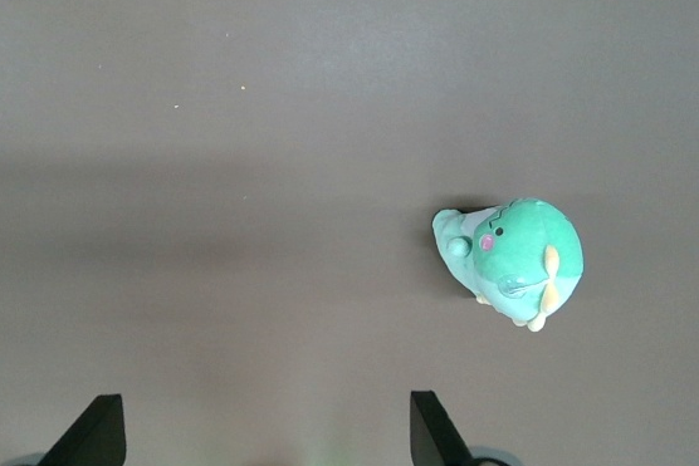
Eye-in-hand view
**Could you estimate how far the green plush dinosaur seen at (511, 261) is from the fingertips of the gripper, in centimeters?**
37.1 centimeters

